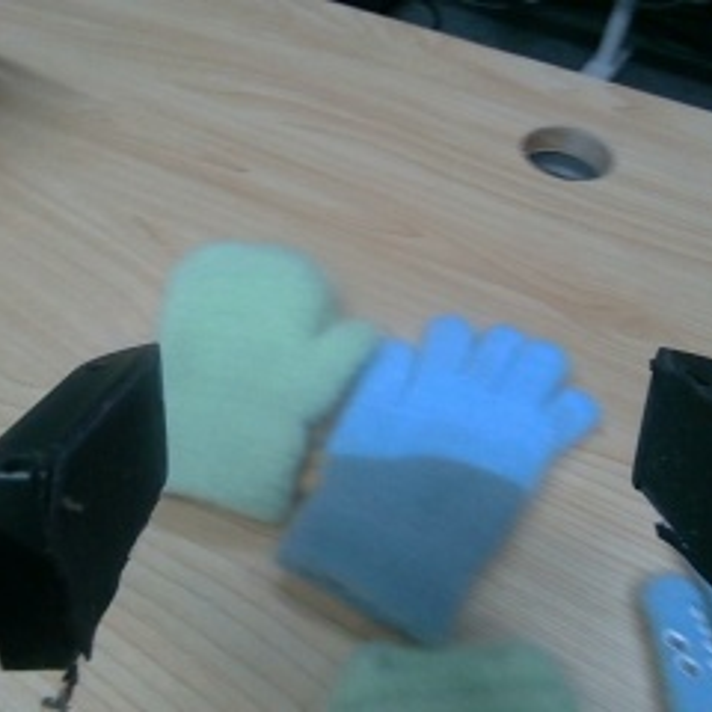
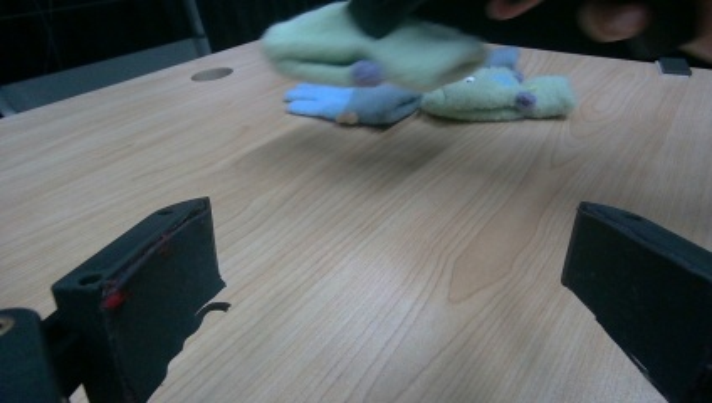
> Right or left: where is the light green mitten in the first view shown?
left
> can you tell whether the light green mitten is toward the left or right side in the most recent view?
right
